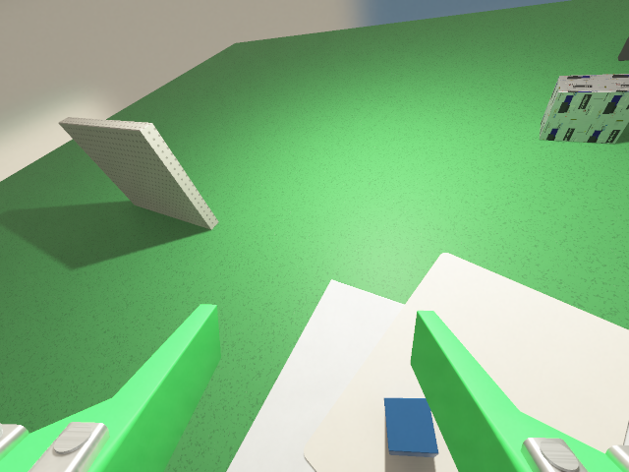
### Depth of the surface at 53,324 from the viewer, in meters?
Approx. 1.46 meters

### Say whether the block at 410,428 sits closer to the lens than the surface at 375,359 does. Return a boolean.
True

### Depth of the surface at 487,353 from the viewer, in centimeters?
Approx. 38 centimeters

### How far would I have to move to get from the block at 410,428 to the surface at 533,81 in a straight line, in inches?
Approx. 104 inches

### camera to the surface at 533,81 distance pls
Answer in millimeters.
Approx. 2025 millimeters

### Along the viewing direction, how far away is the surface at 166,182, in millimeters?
Approx. 1491 millimeters

